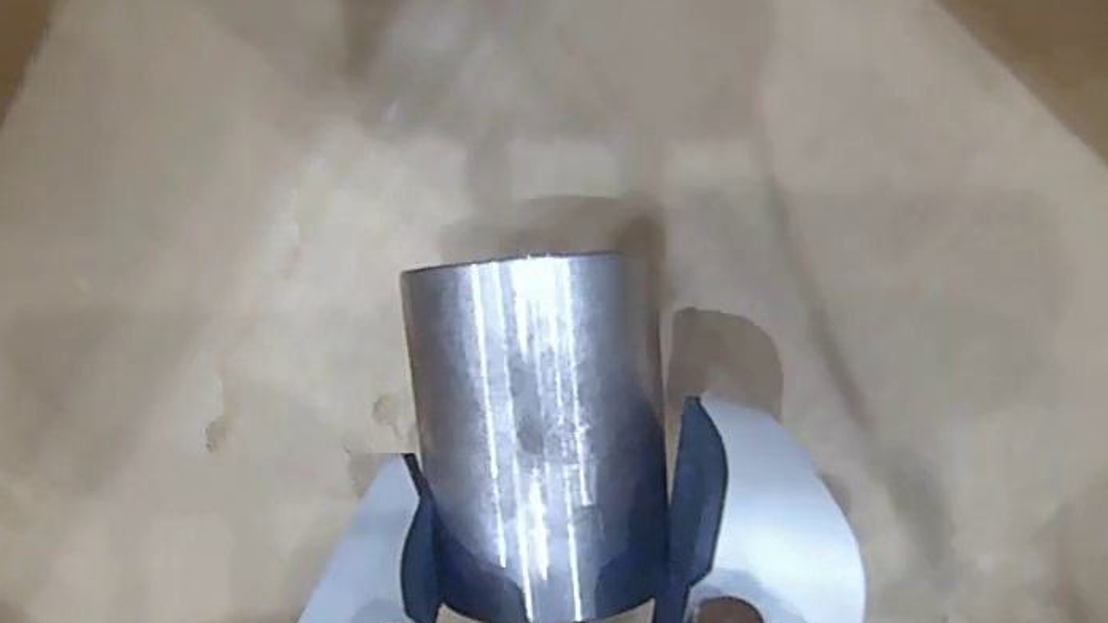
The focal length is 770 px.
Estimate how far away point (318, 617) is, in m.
0.10
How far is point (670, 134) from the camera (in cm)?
12.5
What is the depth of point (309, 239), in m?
0.14
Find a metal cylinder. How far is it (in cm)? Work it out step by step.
Location: (534, 429)
Opposite edges: (419, 453), (664, 428)
Apparent size = sqrt((664 - 419)**2 + (453 - 428)**2) = 246 px
Real size ~ 3.4 cm
Depth = focal length * real size / apparent size = 770 * 3.4 / 246 = 10.6 cm
